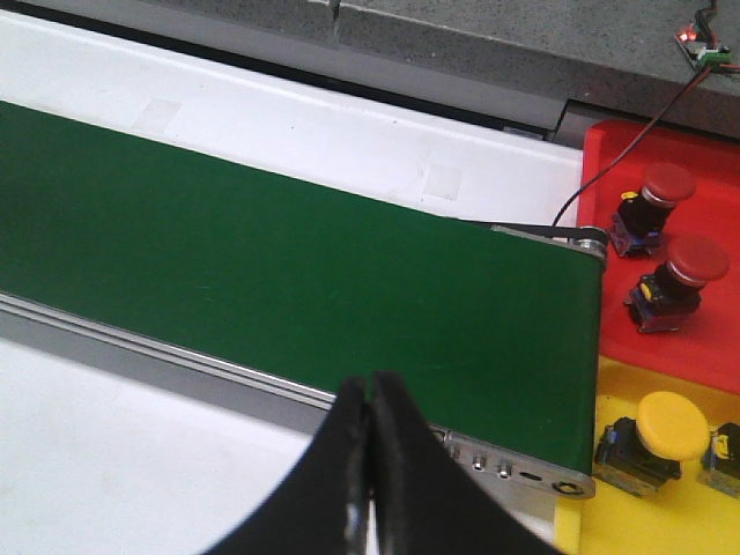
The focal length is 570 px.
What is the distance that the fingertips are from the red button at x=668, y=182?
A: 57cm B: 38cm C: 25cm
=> B
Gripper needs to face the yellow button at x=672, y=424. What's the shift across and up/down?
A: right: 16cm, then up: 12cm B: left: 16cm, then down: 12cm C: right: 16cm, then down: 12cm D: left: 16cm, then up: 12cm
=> C
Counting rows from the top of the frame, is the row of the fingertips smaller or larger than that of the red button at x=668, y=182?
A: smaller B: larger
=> B
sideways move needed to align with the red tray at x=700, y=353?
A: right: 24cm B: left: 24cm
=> A
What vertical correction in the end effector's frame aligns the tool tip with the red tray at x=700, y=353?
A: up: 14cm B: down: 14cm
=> B
